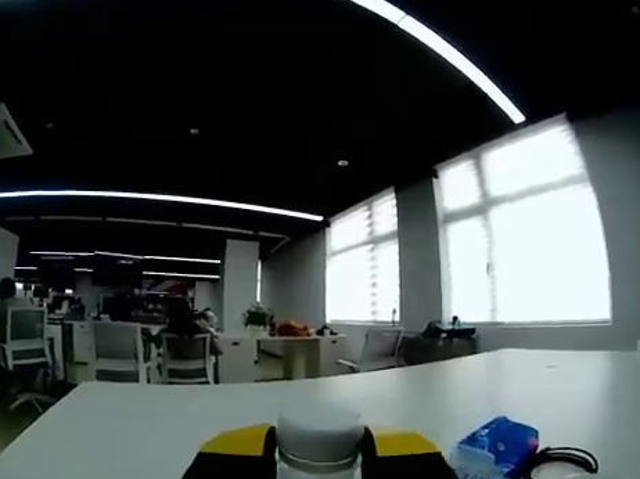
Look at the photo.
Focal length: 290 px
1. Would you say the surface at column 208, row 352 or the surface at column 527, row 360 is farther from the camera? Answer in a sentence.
It would be the surface at column 208, row 352.
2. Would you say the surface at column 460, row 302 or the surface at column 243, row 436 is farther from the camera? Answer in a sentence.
It would be the surface at column 460, row 302.
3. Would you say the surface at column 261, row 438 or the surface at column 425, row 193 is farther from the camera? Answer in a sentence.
It would be the surface at column 425, row 193.
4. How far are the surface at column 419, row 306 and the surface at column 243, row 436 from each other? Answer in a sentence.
I'd say 10.8 feet.
